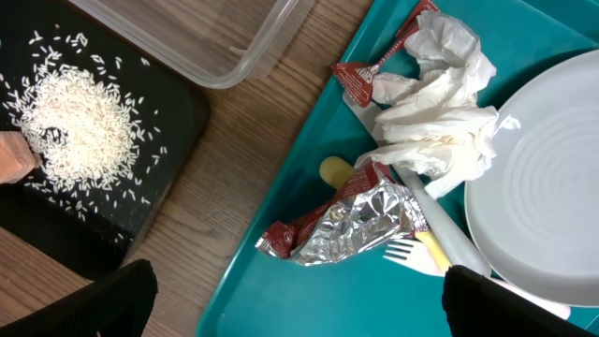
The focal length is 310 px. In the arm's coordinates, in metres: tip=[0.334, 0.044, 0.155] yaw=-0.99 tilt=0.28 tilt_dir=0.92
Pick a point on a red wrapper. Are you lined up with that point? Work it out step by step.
Red wrapper: at (284, 238)
Going straight down, the gripper lands at: (318, 174)
Gap right in the image ≈ -0.023 m
Gap up in the image ≈ -0.041 m
Image right, in the arm's axes = (cos(yaw), sin(yaw)) = (cos(-0.99), sin(-0.99)) = (0.549, -0.836)
Image up, in the arm's axes = (-sin(yaw), cos(yaw)) = (0.836, 0.549)
Move = gap right * image right + gap up * image up = -0.023 * (0.549, -0.836) + (-0.041) * (0.836, 0.549) = (-0.047, -0.003) m
Goal = tip + move = (0.334, 0.044) + (-0.047, -0.003) = (0.287, 0.041) m
Length of the move = sqrt((-0.047)^2 + (-0.003)^2) = 0.047 m
Lined up (within 0.02 m)? 0.047 >= 0.02, so no
